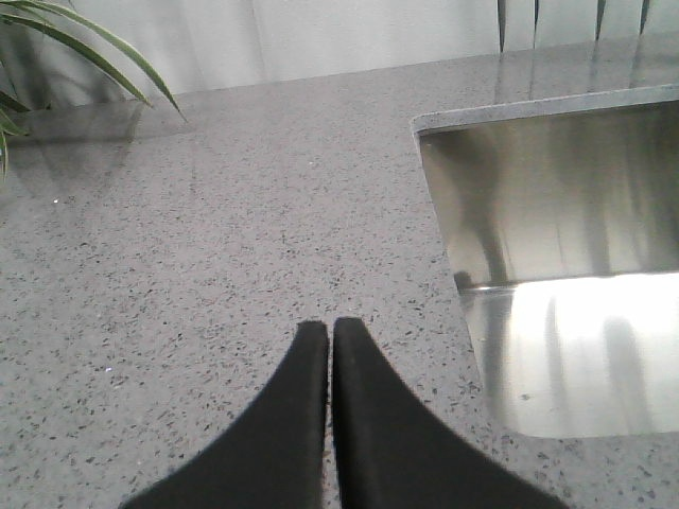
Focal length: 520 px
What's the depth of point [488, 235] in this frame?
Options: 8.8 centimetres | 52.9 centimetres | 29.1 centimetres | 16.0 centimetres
52.9 centimetres
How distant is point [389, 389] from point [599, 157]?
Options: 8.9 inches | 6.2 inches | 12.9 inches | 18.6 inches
18.6 inches
